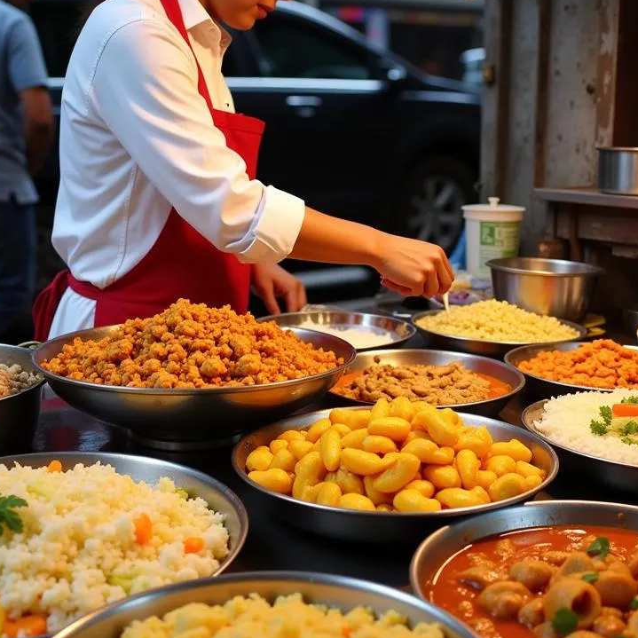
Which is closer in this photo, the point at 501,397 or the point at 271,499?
the point at 271,499

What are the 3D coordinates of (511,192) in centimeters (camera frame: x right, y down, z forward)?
(97, -64, 451)

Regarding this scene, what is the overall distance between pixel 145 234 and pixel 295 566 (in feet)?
3.91

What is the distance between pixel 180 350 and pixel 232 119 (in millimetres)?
872

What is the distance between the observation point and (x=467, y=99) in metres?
7.87

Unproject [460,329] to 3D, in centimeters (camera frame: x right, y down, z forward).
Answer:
(44, 3, 278)

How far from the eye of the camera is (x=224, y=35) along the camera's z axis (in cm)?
258

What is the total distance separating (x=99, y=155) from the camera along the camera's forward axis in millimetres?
2312

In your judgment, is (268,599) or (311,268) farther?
(311,268)

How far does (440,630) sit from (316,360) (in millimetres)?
1007

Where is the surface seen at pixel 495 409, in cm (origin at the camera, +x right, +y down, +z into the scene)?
(40, 21, 204)

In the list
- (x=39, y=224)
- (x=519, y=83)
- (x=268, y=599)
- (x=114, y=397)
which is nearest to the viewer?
(x=268, y=599)

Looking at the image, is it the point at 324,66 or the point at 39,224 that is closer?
the point at 39,224

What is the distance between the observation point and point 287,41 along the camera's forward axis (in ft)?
22.9

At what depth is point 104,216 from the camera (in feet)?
7.70

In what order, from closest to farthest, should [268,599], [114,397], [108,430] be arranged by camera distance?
[268,599], [114,397], [108,430]

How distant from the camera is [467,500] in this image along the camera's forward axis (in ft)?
4.76

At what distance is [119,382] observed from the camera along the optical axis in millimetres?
1783

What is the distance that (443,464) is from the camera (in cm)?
153

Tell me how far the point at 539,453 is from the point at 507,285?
5.00 ft

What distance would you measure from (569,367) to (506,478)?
3.16 ft

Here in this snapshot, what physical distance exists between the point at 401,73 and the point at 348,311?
16.2 ft

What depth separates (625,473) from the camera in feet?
5.38
